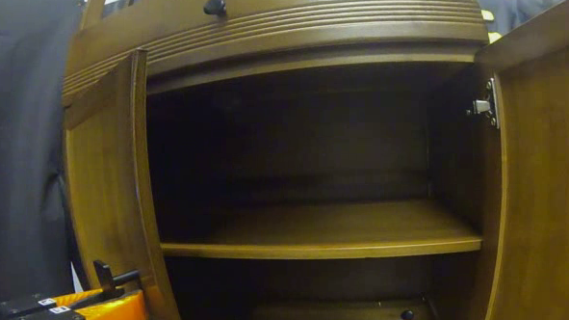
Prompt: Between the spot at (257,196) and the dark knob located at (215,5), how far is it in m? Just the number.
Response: 0.463

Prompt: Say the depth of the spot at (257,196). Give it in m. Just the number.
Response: 0.663

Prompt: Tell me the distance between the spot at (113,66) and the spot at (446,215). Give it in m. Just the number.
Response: 0.516

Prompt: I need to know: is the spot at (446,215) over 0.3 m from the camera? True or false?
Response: true

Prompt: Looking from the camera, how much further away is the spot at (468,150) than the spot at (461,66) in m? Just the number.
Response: 0.044

